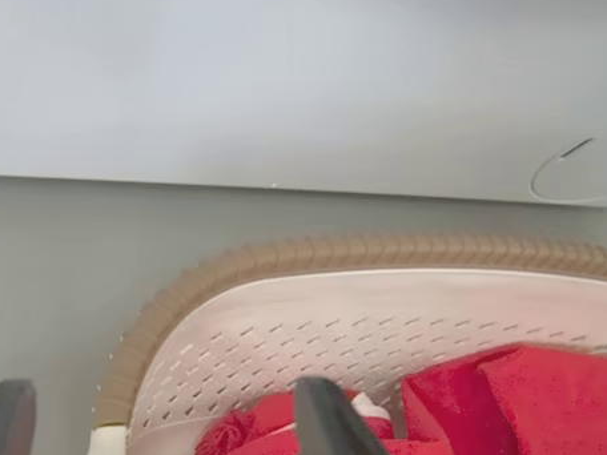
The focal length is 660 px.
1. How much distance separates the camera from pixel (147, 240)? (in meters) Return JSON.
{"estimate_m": 0.350}
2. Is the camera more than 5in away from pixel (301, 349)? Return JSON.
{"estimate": true}
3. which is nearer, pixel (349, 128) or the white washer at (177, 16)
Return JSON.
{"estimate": "white washer at (177, 16)"}
